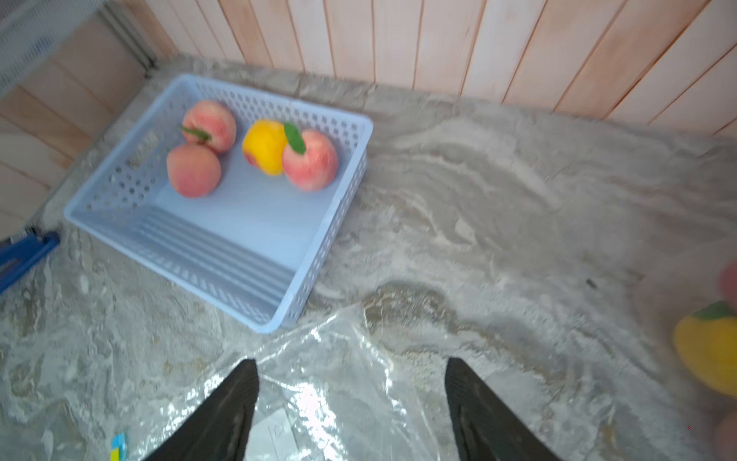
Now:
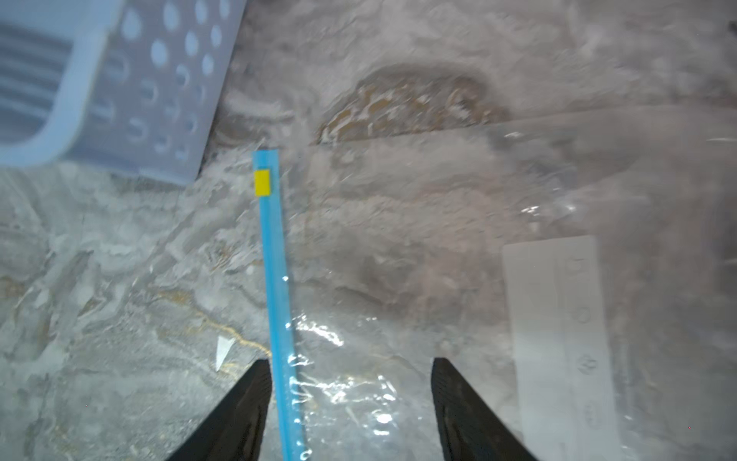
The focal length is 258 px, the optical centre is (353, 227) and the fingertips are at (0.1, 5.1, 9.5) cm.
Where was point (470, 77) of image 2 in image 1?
[435, 291]
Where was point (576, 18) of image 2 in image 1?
[494, 267]
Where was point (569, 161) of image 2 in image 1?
[491, 346]
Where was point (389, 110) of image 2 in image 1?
[392, 302]
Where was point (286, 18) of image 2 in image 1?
[348, 252]
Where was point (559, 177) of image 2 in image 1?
[486, 355]
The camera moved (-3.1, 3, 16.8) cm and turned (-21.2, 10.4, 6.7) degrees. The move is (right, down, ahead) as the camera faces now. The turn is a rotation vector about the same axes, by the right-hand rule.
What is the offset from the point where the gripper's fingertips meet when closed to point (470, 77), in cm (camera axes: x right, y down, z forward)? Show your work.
In image 1: (435, 291)
Lens distortion: small, but non-square pixels can throw off triangulation
Depth: about 15.9 cm
Right of the camera: about 7.2 cm
Down from the camera: about -8.6 cm
Offset = (right, down, depth) - fingertips = (7.2, -8.6, 15.9) - (0.1, 5.1, 9.5) = (7.1, -13.7, 6.4) cm
Between the fingers? no
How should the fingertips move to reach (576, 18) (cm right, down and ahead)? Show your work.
In image 1: (494, 267)
Lens distortion: small, but non-square pixels can throw off triangulation
Depth: about 16.1 cm
Right of the camera: about 14.0 cm
Down from the camera: about -12.2 cm
Offset = (right, down, depth) - fingertips = (14.0, -12.2, 16.1) - (0.1, 5.1, 9.5) = (13.9, -17.3, 6.6) cm
Between the fingers? no
